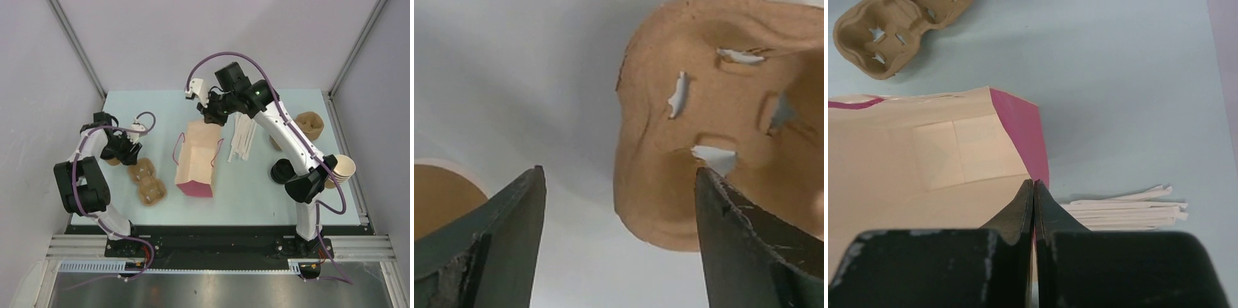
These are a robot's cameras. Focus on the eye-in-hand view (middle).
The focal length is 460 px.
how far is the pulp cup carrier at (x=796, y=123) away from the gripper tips 3.7 in
